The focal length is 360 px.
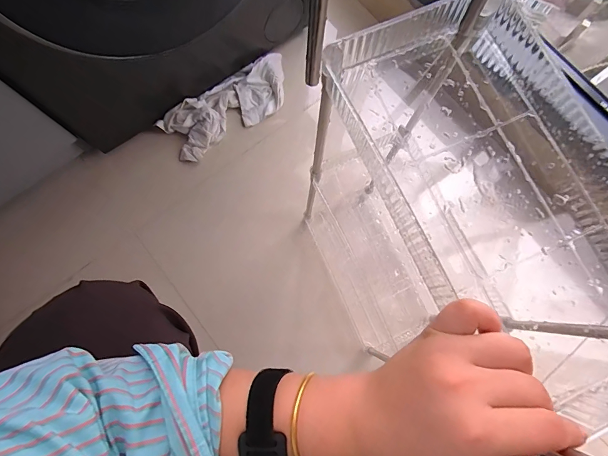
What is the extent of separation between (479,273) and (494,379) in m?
0.10

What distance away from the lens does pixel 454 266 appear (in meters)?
0.29

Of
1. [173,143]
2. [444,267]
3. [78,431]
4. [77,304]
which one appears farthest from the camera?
[173,143]

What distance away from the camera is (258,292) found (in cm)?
79.2

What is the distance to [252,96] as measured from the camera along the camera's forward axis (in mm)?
857

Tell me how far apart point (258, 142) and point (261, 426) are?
69.3 cm

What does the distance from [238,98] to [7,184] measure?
0.56 meters

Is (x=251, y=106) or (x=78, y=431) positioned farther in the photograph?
(x=251, y=106)

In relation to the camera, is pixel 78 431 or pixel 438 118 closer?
pixel 78 431

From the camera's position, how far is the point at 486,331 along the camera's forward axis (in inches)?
9.06

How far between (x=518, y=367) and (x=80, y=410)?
0.29 metres

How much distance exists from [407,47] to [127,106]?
649 mm

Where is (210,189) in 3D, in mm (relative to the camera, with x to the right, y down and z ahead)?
(-217, -89, 829)

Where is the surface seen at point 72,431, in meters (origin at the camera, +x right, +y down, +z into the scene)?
(-0.150, 0.132, 0.230)

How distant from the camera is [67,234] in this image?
37.99 inches

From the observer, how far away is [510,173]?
30.4 cm

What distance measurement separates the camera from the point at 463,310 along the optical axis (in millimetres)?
228

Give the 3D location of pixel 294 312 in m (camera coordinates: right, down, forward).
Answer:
(-0.021, 0.185, 0.781)

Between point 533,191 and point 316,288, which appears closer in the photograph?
point 533,191

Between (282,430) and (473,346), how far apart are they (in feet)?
0.47

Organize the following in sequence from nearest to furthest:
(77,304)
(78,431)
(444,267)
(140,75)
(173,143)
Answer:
(78,431) < (444,267) < (77,304) < (140,75) < (173,143)

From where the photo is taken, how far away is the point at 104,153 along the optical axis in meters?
0.82

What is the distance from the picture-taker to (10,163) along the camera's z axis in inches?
30.46
